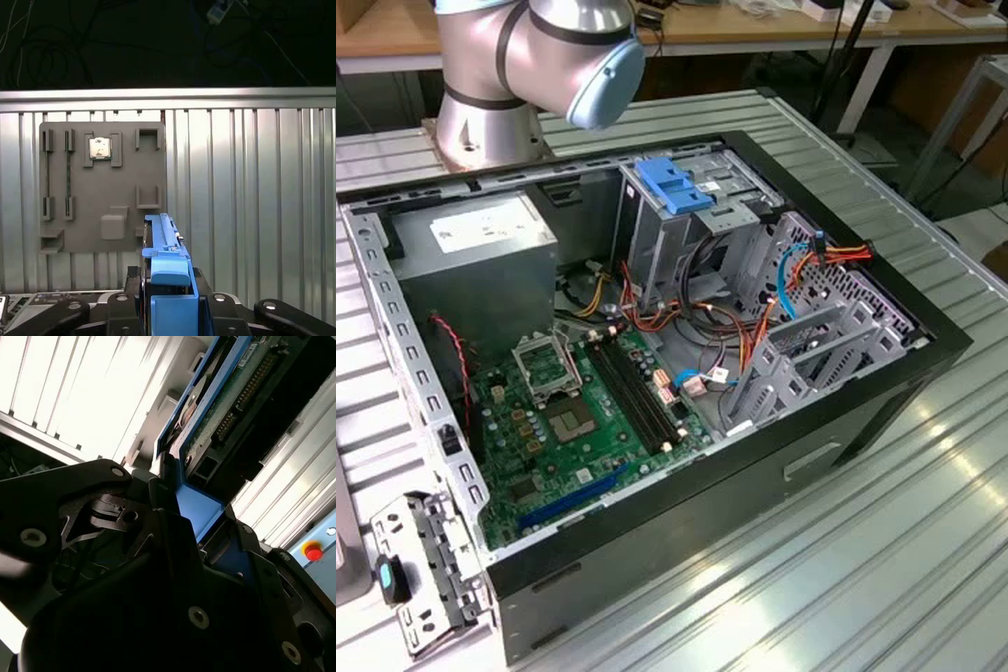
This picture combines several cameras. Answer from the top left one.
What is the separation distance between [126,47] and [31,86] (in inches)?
18.91

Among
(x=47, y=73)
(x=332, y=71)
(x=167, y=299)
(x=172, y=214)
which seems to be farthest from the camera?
(x=332, y=71)

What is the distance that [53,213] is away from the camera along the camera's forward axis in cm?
43.5

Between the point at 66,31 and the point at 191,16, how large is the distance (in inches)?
23.05

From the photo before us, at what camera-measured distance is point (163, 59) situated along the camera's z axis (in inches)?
50.88

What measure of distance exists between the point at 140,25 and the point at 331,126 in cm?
105.8

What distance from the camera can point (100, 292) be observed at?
17.41 inches

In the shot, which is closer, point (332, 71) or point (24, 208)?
point (24, 208)

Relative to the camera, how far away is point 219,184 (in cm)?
47.9

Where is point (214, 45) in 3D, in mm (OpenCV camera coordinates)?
(216, -574, 1312)

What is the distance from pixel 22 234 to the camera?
0.446 meters

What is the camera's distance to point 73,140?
17.19 inches

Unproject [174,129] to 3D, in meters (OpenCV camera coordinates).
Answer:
(0.011, -0.066, 0.472)

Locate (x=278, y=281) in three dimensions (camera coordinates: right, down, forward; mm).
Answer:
(192, 196, 488)

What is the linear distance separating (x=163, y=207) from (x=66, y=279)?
0.666 feet

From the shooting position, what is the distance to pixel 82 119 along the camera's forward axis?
454 mm

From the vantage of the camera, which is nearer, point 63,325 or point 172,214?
point 63,325

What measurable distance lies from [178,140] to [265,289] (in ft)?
0.980

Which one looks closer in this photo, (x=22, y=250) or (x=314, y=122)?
(x=22, y=250)

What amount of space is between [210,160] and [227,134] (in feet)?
0.174

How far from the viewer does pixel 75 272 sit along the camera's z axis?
1.485 ft

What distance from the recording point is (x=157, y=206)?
421 mm

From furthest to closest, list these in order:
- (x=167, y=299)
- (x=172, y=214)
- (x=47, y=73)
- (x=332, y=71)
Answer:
(x=332, y=71) → (x=47, y=73) → (x=172, y=214) → (x=167, y=299)
